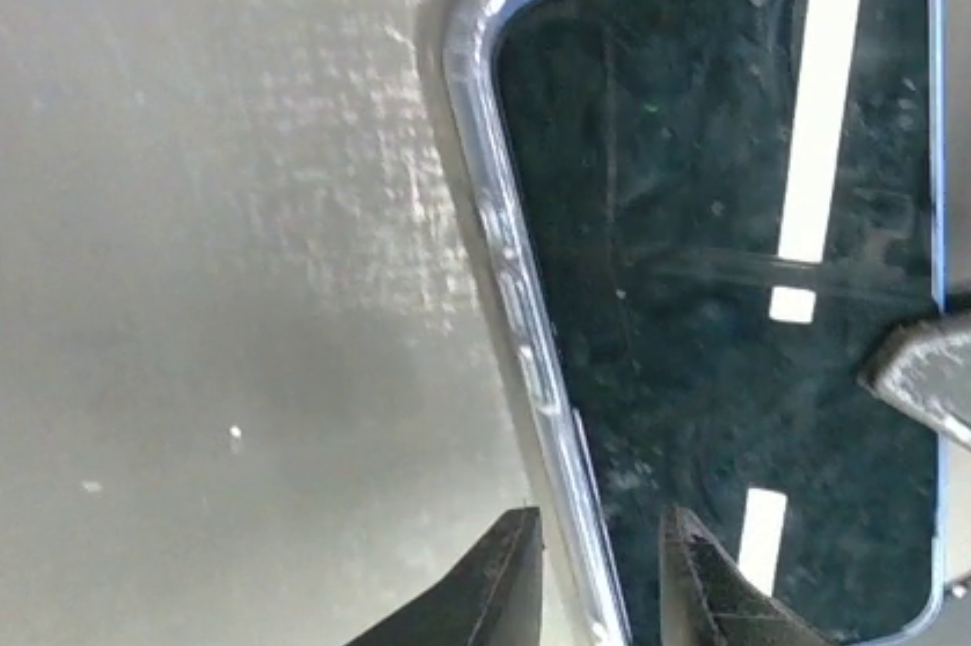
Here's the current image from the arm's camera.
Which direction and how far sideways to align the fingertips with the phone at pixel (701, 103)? right by 0.6 in
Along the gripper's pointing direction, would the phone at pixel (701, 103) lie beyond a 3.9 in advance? no
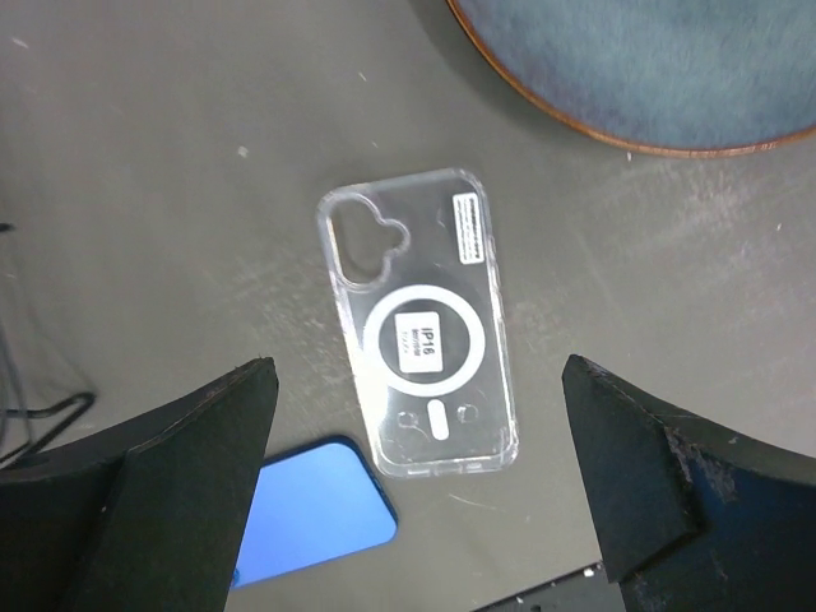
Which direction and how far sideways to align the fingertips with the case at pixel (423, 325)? right by 0.1 in
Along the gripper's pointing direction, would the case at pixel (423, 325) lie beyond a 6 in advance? no
